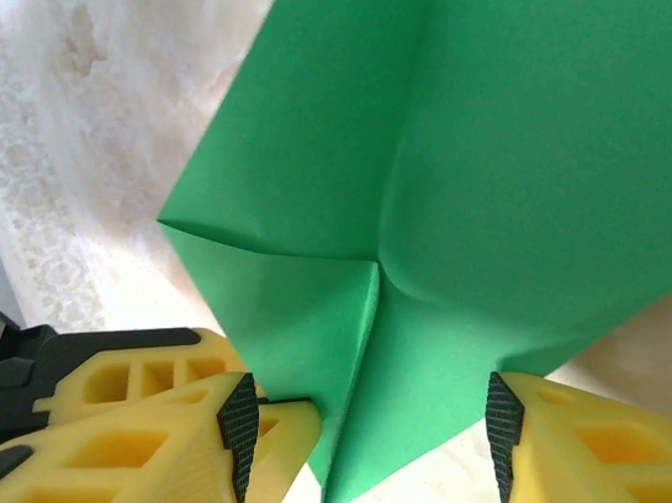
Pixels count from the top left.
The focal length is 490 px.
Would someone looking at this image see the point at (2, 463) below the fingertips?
Yes.
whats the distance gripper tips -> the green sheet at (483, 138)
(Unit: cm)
My estimate: 5.3 cm.
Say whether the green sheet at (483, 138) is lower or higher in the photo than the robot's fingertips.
The green sheet at (483, 138) is higher in the photo.
